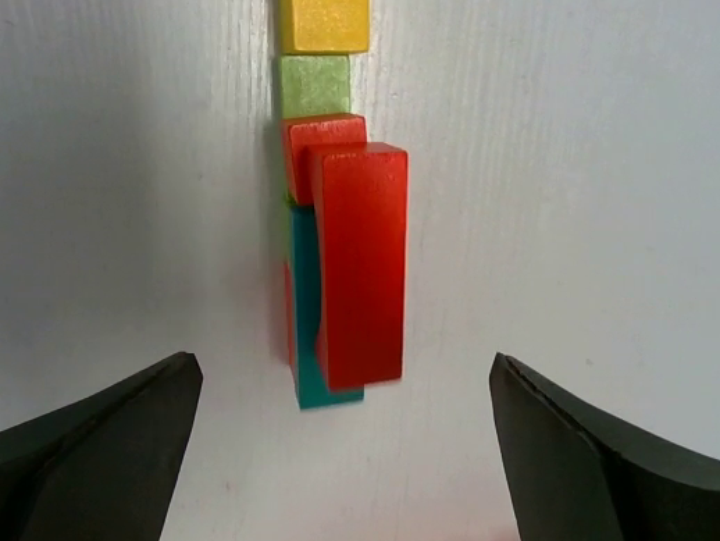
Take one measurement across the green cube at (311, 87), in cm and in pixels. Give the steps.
Actual size ~ 2.4 cm
Opposite edges: (281, 87), (349, 87)
Size in the image = 349 - 281 = 68 px
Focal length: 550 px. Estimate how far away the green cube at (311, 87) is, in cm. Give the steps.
Distance = focal length * actual size / size in the image = 550 * 2.4 / 68 = 19.4 cm
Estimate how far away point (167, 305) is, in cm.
21.4
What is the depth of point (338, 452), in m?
0.263
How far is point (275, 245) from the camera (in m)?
0.217
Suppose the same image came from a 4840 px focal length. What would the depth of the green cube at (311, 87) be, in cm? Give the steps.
Distance = focal length * actual size / size in the image = 4840 * 2.4 / 68 = 170.8 cm
